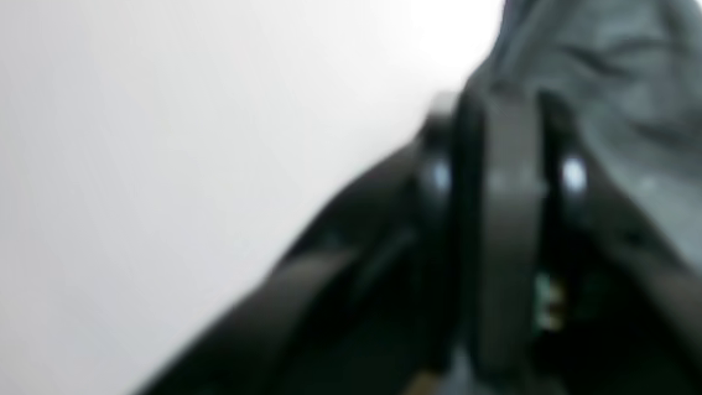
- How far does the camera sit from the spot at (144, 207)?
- 20.7 centimetres
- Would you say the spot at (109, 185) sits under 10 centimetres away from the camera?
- No
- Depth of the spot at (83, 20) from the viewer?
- 21.3 centimetres
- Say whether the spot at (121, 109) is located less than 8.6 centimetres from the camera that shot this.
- No
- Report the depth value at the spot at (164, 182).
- 20.6 centimetres
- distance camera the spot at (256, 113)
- 20.1 centimetres
